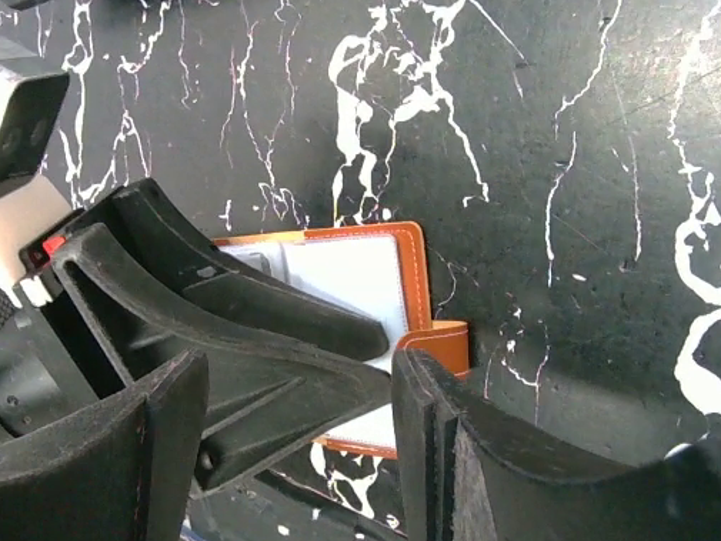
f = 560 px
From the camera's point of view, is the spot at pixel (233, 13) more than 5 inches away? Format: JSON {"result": true}
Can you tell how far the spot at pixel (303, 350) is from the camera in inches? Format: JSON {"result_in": 7.6}
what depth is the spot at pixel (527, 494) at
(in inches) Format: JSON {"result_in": 2.4}
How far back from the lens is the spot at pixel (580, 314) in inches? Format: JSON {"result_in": 8.0}
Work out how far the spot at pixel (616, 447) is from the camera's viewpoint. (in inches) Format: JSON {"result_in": 8.0}
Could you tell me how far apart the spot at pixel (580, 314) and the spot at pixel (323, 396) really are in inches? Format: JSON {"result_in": 3.8}
